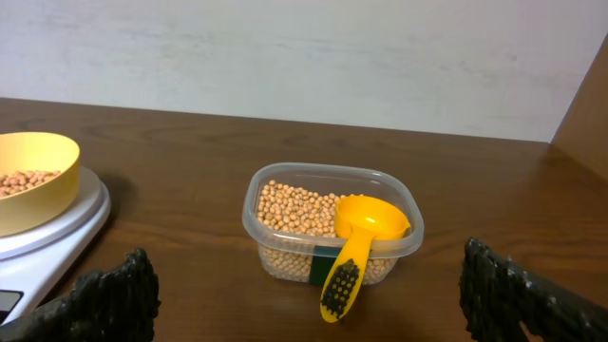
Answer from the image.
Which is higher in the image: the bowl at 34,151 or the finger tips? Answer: The bowl at 34,151 is higher in the image.
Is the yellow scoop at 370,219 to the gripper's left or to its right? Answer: Easy: right.
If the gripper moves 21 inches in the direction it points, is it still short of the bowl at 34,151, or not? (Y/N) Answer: N.
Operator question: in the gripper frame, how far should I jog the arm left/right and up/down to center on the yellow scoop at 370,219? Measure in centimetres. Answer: The gripper should go 6.6 centimetres right and 9.7 centimetres down.
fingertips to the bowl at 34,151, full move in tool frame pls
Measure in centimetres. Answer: In the end effector's own frame, reaching the bowl at 34,151 takes a move of 27.5 centimetres left, 4.2 centimetres down and 21.8 centimetres forward.
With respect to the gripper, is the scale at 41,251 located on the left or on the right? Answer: Left, judging by the image.
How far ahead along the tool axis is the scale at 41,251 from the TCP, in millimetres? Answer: 140 millimetres more.
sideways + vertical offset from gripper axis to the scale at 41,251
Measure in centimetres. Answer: To line the gripper up with the scale at 41,251 in its own frame, it should move 22.8 centimetres left and 10.5 centimetres down.
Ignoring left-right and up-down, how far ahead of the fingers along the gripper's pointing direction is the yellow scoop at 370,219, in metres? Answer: 0.180 metres forward.
